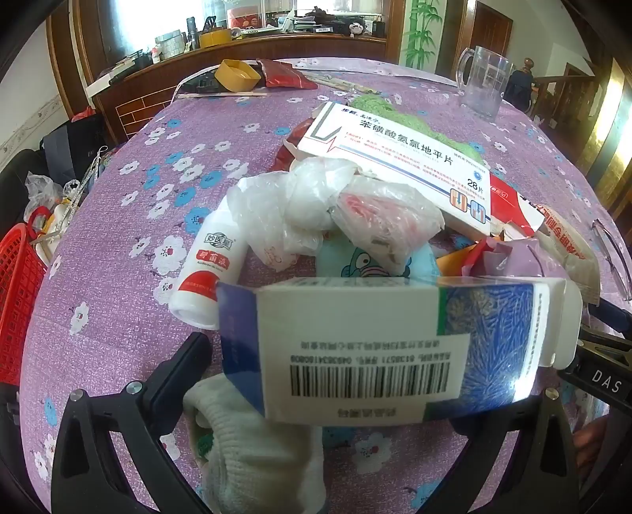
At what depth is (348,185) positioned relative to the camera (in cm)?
8.6

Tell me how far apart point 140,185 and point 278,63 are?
370 mm

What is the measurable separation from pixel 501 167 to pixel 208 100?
0.44m

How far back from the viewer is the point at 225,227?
0.379 feet

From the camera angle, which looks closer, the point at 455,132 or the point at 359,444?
the point at 359,444

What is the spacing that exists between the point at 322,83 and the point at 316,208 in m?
0.38

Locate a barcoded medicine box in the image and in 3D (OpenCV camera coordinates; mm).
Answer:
[356, 348], at (8, 17, 46)

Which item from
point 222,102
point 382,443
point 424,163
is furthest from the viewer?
point 222,102

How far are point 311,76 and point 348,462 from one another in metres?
0.52

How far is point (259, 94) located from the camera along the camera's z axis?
301mm

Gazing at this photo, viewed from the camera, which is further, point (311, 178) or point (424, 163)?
point (424, 163)

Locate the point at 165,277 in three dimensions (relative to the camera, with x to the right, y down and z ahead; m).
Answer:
(-0.091, 0.008, 0.129)

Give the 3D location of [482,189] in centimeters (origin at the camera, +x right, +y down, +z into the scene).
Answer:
(9.6, -4.3, 11.0)

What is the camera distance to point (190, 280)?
0.320 feet

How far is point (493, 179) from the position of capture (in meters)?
0.12

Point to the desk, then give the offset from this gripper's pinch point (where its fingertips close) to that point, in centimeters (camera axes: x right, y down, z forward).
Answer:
(130, 277), offset (-12.2, -2.6, -0.2)

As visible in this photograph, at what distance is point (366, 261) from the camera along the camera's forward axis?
0.09 m

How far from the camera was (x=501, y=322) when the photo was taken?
0.04 meters

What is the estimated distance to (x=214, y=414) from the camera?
62 millimetres
